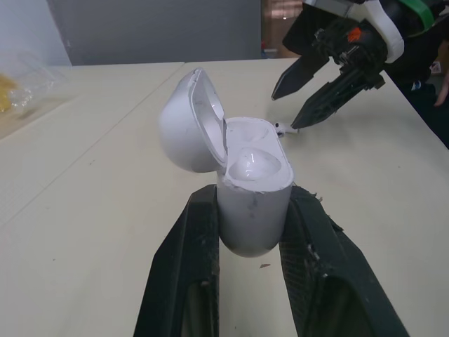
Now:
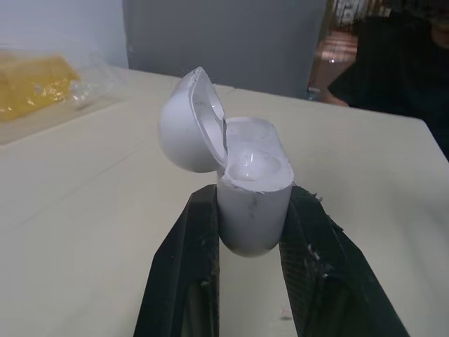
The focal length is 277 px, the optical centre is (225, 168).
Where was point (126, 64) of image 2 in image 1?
[68, 62]
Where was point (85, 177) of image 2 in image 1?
[39, 183]
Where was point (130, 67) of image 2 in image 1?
[72, 64]
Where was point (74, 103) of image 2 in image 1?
[14, 111]
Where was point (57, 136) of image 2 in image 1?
[2, 149]
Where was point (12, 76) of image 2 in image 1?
out of view
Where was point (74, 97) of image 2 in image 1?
[13, 104]
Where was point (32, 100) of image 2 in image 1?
out of view
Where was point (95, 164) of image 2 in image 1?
[48, 169]
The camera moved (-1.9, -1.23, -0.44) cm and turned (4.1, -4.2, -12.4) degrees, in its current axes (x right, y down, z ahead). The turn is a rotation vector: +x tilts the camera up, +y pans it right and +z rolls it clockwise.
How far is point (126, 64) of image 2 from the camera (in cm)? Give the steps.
In image 1: (68, 62)
Lens distortion: small
Without the rotation = (68, 62) rotated by (-4.1, 4.2, 12.4) degrees = (120, 60)
Disparity in x = 120 - 126 = -6 px, too small to triangulate
Depth: about 79.5 cm
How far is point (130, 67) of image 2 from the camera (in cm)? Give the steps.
In image 1: (72, 64)
Lens distortion: small
Without the rotation = (72, 64) rotated by (-4.1, 4.2, 12.4) degrees = (123, 63)
Disparity in x = 123 - 130 = -7 px, too small to triangulate
Depth: about 79.8 cm
